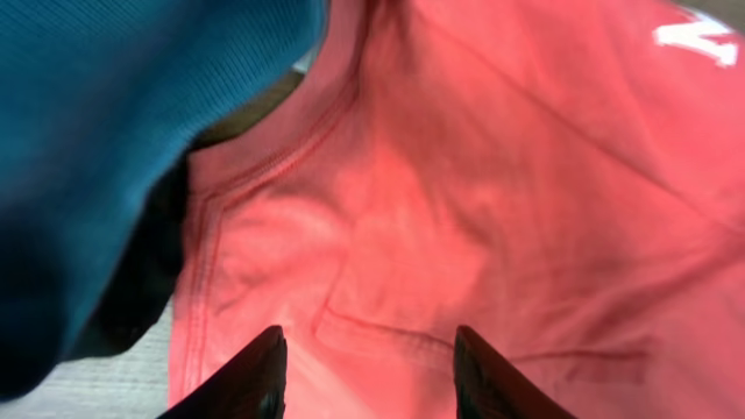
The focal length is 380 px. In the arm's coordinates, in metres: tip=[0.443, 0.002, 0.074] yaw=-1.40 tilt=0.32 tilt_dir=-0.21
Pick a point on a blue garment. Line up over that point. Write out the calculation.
Blue garment: pixel (128, 70)
Going straight down, the gripper lands at: (348, 253)
Error right in the picture ≈ -0.048 m
Error up in the picture ≈ 0.063 m
Picture right, in the arm's axes = (cos(yaw), sin(yaw)) = (cos(-1.40), sin(-1.40)) = (0.170, -0.985)
Picture up, in the arm's axes = (-sin(yaw), cos(yaw)) = (0.985, 0.170)
Move = error right × picture right + error up × picture up = -0.048 × (0.170, -0.985) + 0.063 × (0.985, 0.170) = (0.054, 0.058) m
Goal = tip + move = (0.443, 0.002) + (0.054, 0.058) = (0.497, 0.060) m
Distance to move = √(0.054² + 0.058²) = 0.079 m
Lined up before the move (within 0.02 m)? 0.079 ≥ 0.02, so no
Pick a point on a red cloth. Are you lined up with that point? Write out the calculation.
Red cloth: pixel (484, 182)
Going straight down, the gripper lands at: (348, 253)
Error right in the picture ≈ 0.065 m
Error up in the picture ≈ 0.034 m
Picture right, in the arm's axes = (cos(yaw), sin(yaw)) = (cos(-1.40), sin(-1.40)) = (0.170, -0.985)
Picture up, in the arm's axes = (-sin(yaw), cos(yaw)) = (0.985, 0.170)
Move = error right × picture right + error up × picture up = 0.065 × (0.170, -0.985) + 0.034 × (0.985, 0.170) = (0.045, -0.058) m
Goal = tip + move = (0.443, 0.002) + (0.045, -0.058) = (0.488, -0.056) m
Distance to move = √(0.045² + (-0.058)²) = 0.073 m
Lined up (within 0.02 m)? 0.073 ≥ 0.02, so no
